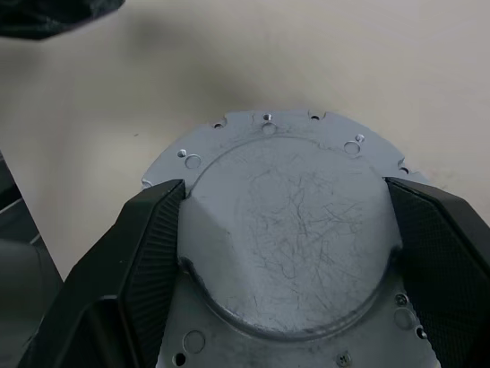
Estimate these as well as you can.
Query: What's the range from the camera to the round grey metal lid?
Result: 88 mm
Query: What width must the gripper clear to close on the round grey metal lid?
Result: 69 mm
